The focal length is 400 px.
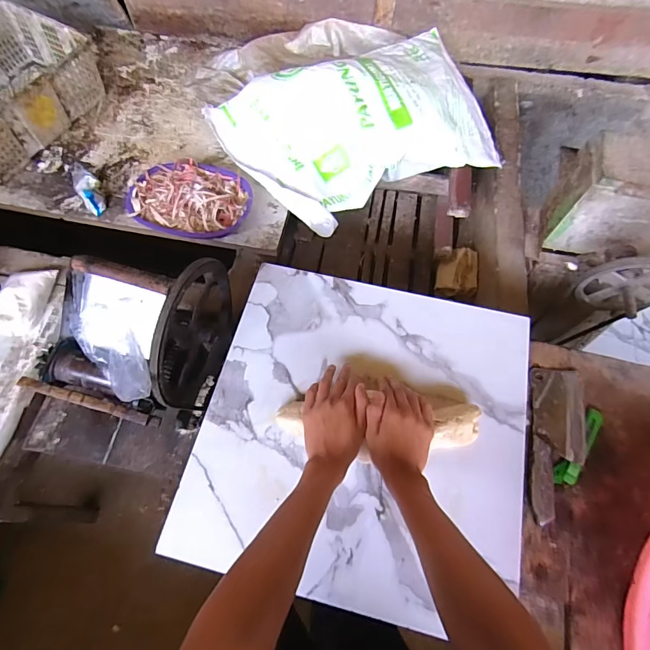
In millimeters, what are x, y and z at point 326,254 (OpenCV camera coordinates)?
(5, -216, 1234)

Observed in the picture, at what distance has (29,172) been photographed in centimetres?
112.1

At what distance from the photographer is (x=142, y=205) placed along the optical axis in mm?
991

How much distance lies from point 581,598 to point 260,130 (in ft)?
3.676

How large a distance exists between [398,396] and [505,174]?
2.819ft

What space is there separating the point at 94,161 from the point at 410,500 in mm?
1204

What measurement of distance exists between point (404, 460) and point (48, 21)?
1.504 metres

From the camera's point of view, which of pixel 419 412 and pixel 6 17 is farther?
pixel 6 17

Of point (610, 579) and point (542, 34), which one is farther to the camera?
point (542, 34)

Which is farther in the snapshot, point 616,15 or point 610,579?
point 616,15

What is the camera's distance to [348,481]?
601mm

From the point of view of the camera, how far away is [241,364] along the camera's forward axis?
26.61 inches

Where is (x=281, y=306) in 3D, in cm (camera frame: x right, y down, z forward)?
(-7.7, -3.3, 72.3)

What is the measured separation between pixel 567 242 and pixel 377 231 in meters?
0.533

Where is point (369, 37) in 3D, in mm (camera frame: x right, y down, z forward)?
(145, -939, 1317)

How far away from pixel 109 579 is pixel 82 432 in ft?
2.358

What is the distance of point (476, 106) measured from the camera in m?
1.108

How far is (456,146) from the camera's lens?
1035 millimetres

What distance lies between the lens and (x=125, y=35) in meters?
1.382

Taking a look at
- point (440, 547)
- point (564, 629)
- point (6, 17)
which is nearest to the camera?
point (440, 547)

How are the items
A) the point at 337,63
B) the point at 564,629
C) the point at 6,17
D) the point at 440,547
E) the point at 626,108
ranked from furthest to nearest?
the point at 626,108 → the point at 6,17 → the point at 337,63 → the point at 564,629 → the point at 440,547

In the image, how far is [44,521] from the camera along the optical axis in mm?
1243

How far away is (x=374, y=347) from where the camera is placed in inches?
27.29
